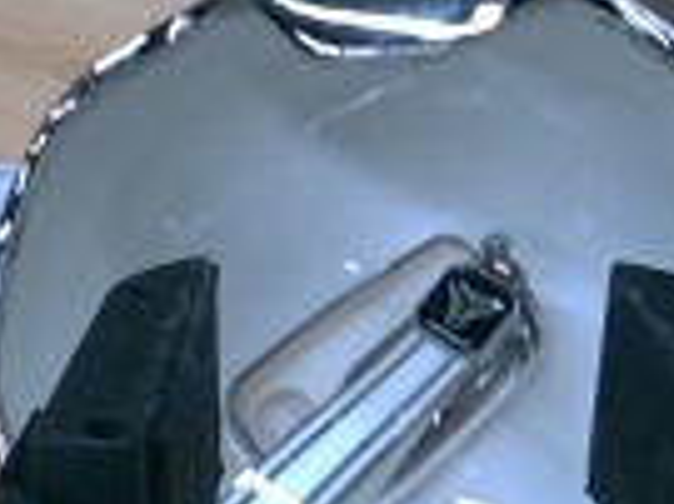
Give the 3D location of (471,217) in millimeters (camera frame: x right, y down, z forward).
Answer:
(29, -7, 231)

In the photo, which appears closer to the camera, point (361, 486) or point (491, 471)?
point (361, 486)

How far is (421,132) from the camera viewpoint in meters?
0.227

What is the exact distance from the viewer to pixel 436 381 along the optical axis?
0.204 m

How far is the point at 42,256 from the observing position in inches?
7.40

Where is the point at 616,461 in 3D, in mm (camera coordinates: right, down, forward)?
(26, 19, 99)

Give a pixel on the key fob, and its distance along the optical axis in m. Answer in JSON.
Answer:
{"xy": [381, 396], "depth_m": 0.201}

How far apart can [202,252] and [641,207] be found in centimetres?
8.6

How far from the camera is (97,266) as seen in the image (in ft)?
0.655

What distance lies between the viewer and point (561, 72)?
19.7 cm

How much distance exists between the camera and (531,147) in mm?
218

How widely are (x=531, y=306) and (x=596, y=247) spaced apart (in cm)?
1.8

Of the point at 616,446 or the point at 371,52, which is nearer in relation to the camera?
the point at 616,446

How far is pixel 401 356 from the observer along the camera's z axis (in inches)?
8.14

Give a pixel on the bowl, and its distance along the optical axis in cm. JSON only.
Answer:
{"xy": [122, 137], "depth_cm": 19.4}

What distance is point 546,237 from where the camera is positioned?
0.225 m

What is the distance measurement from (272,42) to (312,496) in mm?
79

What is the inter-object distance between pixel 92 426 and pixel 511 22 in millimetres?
111
